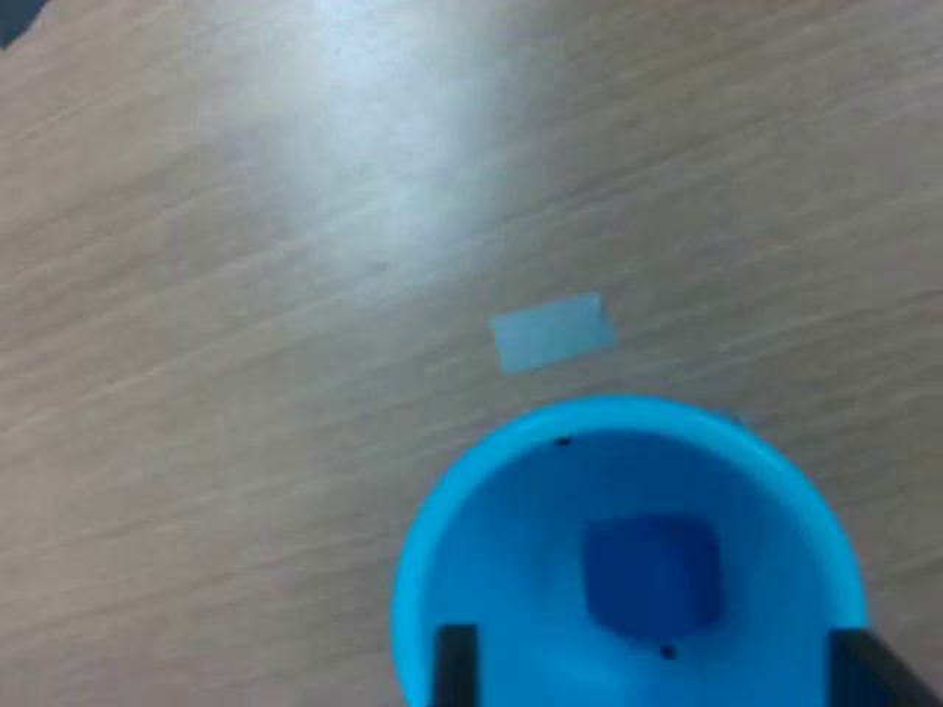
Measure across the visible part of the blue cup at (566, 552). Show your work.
Real size ≈ 9.4 cm
Edge pixels: (402, 552), (852, 552)
Size in pixels = 852 − 402 = 450 px
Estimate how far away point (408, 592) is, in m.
0.198
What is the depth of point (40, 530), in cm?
29.4
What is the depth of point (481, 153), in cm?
26.3
